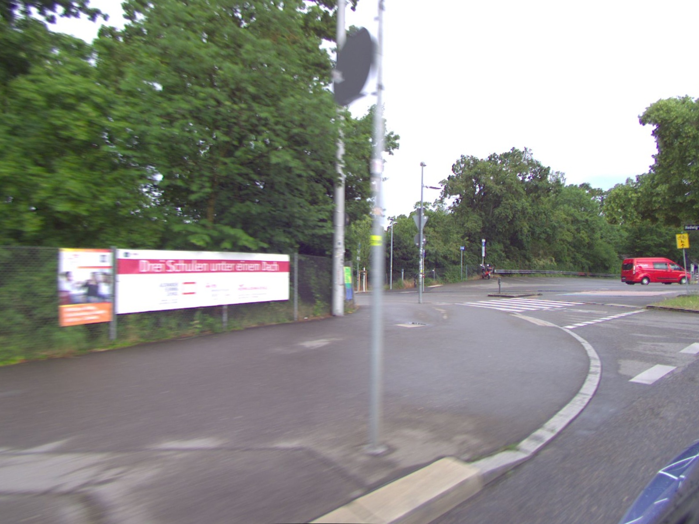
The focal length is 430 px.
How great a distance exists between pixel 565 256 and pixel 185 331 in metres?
56.4

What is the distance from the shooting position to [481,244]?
43.6 meters

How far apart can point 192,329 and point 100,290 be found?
6.11ft

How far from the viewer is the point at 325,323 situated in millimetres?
9859

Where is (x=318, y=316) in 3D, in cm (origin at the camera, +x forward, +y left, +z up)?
(1098, 79, -134)

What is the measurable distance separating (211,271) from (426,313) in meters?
6.86

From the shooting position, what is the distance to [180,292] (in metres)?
7.69

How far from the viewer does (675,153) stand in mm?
22815

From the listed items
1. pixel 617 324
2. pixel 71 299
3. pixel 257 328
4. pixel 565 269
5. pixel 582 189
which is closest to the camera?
pixel 71 299

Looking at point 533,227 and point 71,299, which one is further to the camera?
point 533,227

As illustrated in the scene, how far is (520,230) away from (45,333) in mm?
47548

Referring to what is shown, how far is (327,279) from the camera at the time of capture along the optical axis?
12.7 meters

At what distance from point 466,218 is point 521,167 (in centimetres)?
744

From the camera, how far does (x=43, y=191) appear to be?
21.3 feet

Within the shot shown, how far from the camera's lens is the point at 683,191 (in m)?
23.0

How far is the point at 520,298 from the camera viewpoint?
2126cm

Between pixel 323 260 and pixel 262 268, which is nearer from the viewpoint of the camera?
pixel 262 268

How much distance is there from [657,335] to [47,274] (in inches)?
461

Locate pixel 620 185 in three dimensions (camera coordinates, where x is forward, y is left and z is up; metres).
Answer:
(23.18, -13.90, 3.79)

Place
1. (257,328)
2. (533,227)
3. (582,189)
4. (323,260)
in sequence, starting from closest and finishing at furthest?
1. (257,328)
2. (323,260)
3. (533,227)
4. (582,189)

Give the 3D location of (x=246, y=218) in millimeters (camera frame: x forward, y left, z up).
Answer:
(9265, 2233, 901)

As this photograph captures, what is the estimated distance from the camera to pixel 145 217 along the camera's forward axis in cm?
863

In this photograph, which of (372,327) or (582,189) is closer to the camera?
(372,327)
